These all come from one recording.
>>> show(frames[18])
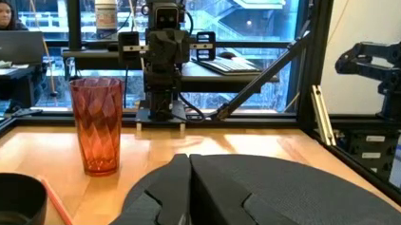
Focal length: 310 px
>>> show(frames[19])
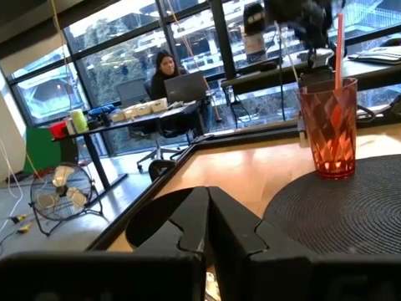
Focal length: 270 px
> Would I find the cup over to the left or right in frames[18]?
left
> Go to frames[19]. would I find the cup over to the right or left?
right
